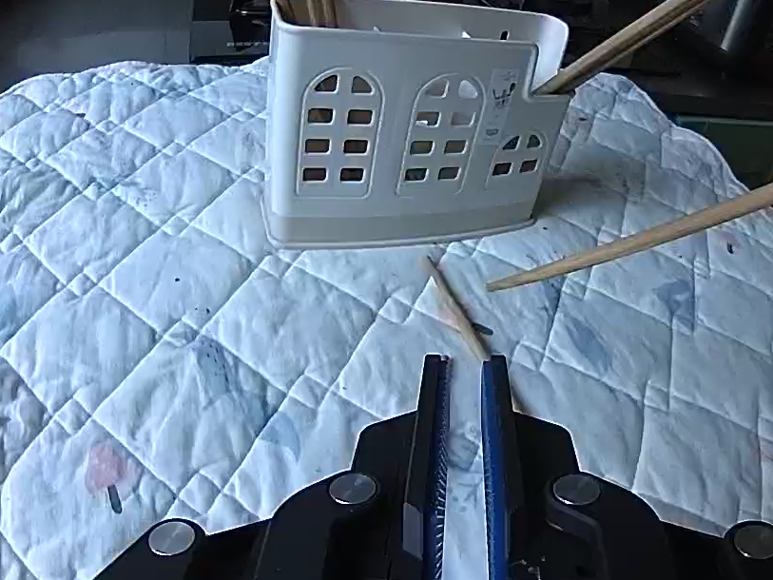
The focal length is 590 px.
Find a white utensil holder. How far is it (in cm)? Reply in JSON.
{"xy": [411, 131], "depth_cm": 33.4}
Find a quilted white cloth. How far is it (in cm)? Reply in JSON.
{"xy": [115, 363], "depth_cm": 25.6}
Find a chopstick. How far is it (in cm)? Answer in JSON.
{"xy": [664, 15], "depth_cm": 31.4}
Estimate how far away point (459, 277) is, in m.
0.37
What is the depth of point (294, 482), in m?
0.23
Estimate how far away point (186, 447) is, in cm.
23.2
